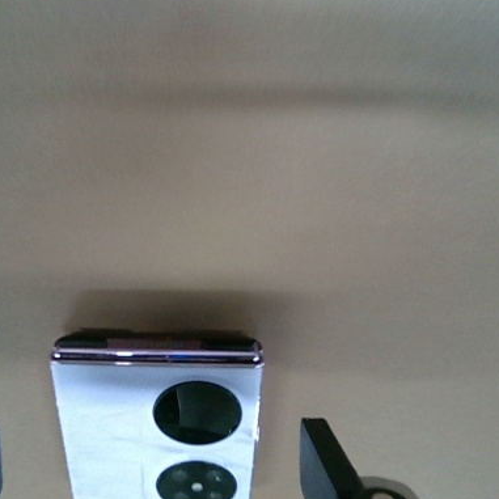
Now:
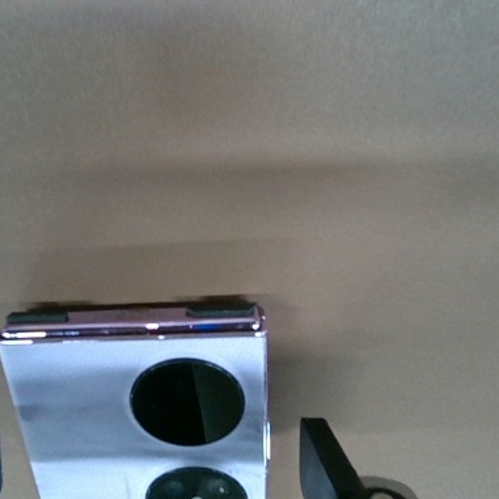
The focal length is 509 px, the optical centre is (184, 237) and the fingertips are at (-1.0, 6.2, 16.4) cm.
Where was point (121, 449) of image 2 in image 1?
[140, 446]
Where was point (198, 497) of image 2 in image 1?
[198, 482]
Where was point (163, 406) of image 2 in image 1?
[178, 415]
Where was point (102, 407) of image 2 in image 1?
[130, 414]
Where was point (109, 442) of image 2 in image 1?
[131, 439]
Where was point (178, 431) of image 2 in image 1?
[187, 433]
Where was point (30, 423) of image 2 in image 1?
[70, 422]
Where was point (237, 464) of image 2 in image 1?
[231, 459]
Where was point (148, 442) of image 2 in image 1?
[163, 441]
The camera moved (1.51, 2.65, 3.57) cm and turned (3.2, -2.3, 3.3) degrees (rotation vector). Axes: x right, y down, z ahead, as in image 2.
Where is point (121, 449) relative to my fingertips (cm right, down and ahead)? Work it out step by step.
Match in image 1: (140, 446)
Lens distortion: small
With the camera's turn undone = (140, 446) rotated by (-3.2, 2.3, -3.3) degrees = (173, 481)
Shift in x = 173 − 121 = 52 px
Pixels from centre = 173 − 184 = -11 px
Depth = (focal length × move right − pixels from centre × move ahead) / shift = (509 × 1.51 − (-11) × 3.57) / 52 = (768.59 − (-39.27)) / 52 = 807.86 / 52 = 15.5 cm
Right of the camera = (x − centre x) × depth / focal length = (121 − 184) × 15.5 / 509 = -1.9 cm
Down from the camera = (y − centre y) × depth / focal length = (449 − 237) × 15.5 / 509 = 6.5 cm
From the fingertips = (right, down, depth) − fingertips = (-1.9, 6.5, 15.5) − (-1.0, 6.2, 16.4) = (-0.9, 0.3, -0.9) cm
Would the fingertips close on that exact spot? yes
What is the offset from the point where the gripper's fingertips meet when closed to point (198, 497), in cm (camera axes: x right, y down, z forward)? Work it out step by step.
Match in image 1: (198, 482)
Lens distortion: small
With the camera's turn undone = (198, 482) rotated by (-3.2, 2.3, -3.3) degrees = (235, 517)
Shift in x = 235 − 198 = 37 px
Pixels from centre = 235 − 184 = 51 px
Depth = (focal length × move right − pixels from centre × move ahead) / shift = (509 × 1.51 − 51 × 3.57) / 37 = (768.59 − 182.07) / 37 = 586.52 / 37 = 15.9 cm
Right of the camera = (x − centre x) × depth / focal length = (198 − 184) × 15.9 / 509 = 0.4 cm
Down from the camera = (y − centre y) × depth / focal length = (497 − 237) × 15.9 / 509 = 8.1 cm
From the fingertips = (right, down, depth) − fingertips = (0.4, 8.1, 15.9) − (-1.0, 6.2, 16.4) = (1.4, 1.9, -0.5) cm
Would the fingertips close on that exact spot? no
